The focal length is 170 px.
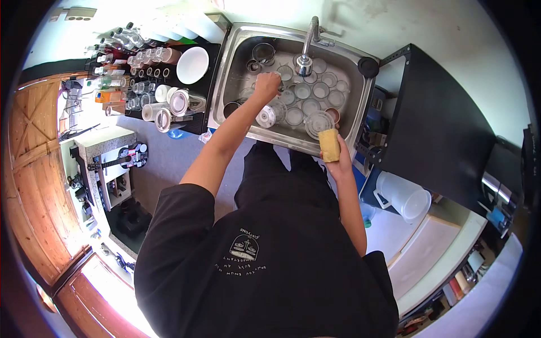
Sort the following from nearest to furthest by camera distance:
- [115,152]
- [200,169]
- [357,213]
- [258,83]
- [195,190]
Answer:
[195,190], [200,169], [357,213], [258,83], [115,152]

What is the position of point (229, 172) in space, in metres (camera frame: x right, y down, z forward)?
(-0.420, 0.045, 1.731)

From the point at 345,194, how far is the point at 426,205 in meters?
0.37

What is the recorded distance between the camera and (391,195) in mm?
555

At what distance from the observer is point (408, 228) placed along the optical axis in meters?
0.80

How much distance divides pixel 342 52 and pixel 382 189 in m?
0.59

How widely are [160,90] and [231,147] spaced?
543mm

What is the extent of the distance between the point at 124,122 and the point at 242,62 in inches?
87.29

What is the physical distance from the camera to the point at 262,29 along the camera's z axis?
535 mm

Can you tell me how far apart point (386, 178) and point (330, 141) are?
0.33 metres

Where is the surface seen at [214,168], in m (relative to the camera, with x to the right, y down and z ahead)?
(-0.108, 0.001, 0.316)

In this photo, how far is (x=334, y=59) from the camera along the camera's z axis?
59.1cm

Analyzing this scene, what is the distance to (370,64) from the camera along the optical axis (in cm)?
51.2

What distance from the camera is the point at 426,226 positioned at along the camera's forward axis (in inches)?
25.13

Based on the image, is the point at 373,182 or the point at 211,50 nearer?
the point at 211,50

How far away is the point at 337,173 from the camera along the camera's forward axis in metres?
0.51

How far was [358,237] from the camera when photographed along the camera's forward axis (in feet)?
1.36

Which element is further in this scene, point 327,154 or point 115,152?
point 115,152

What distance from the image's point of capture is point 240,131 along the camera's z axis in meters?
0.40

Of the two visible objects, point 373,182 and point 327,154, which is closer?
point 327,154

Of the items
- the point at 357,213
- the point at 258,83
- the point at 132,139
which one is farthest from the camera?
the point at 132,139

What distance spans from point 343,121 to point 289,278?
0.70 meters

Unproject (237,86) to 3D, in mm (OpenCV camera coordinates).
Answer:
(-160, -391, 760)
